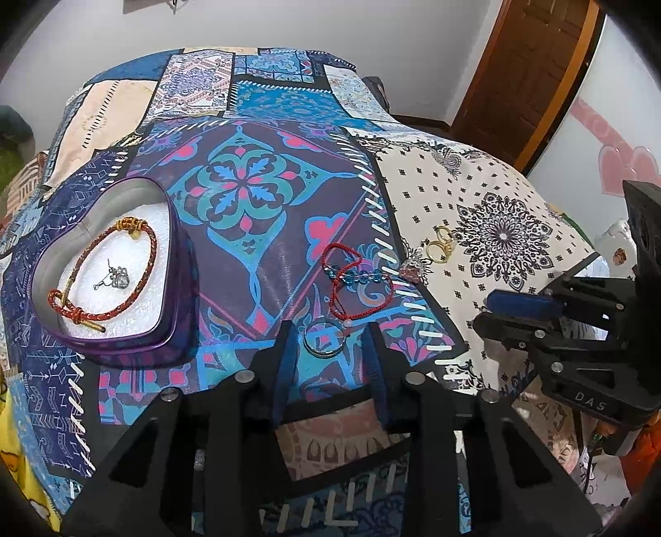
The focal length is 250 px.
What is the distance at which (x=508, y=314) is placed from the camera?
14.3cm

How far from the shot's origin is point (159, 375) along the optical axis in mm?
88

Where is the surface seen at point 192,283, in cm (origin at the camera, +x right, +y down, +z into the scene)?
(-7.0, 0.9, 11.4)

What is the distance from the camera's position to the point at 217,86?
0.378 meters

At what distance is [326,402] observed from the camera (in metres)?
0.103

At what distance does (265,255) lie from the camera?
138 millimetres

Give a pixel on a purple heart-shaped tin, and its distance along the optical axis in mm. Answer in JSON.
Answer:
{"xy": [182, 306], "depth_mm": 94}

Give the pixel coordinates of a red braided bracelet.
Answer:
[141,264]

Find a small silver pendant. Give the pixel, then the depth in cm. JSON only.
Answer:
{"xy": [118, 280], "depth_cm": 8.6}

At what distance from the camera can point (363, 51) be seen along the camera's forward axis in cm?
109.1

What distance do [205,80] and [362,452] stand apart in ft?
2.028

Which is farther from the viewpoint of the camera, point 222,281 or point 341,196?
point 341,196

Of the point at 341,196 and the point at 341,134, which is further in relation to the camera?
the point at 341,134

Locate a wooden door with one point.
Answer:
(533,79)

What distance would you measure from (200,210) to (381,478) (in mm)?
177

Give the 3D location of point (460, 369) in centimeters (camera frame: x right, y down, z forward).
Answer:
(7.1, 5.7, 11.9)

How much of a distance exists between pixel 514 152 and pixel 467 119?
50.7cm

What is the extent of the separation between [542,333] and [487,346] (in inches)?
1.75

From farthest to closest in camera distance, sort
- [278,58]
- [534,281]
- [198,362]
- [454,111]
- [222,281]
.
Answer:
[454,111]
[278,58]
[534,281]
[222,281]
[198,362]

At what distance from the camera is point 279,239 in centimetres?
14.5

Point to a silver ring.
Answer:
(324, 340)

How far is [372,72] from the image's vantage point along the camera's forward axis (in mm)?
1244
